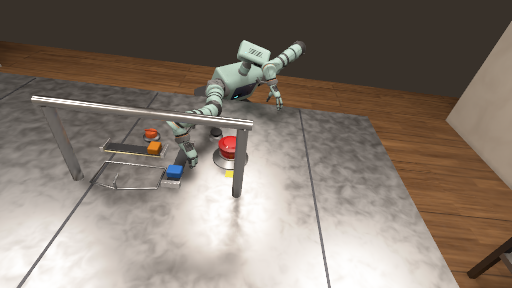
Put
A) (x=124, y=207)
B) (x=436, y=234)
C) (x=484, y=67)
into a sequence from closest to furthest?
(x=124, y=207) → (x=436, y=234) → (x=484, y=67)

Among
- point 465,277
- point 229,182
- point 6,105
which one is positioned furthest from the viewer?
point 465,277

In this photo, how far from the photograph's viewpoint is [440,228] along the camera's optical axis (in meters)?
2.15

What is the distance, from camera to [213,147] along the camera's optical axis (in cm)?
130.5

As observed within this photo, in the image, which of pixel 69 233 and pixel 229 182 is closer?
pixel 69 233

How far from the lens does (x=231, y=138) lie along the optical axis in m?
1.22

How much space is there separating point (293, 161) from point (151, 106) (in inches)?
34.52

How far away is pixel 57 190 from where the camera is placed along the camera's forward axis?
1.01 m

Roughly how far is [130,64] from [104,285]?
374.6 centimetres

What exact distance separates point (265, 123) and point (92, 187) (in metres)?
0.90

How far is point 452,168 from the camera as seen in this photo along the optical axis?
278.5 centimetres

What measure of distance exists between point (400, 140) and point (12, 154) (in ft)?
11.04

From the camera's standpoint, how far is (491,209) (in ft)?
7.80

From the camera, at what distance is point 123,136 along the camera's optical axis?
50.96 inches

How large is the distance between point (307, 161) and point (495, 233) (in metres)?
2.03

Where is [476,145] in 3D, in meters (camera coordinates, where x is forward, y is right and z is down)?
(3.078, 2.569, 0.017)

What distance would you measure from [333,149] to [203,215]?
0.77 meters

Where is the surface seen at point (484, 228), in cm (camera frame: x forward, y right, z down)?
(219.7, 190.0, 70.3)

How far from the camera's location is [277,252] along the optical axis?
90.9 cm

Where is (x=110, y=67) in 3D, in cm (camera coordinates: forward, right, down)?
(372.1, -204.9, -107.7)

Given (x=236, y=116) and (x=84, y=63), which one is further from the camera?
(x=84, y=63)

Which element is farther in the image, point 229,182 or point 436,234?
point 436,234

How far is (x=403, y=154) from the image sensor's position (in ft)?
9.46
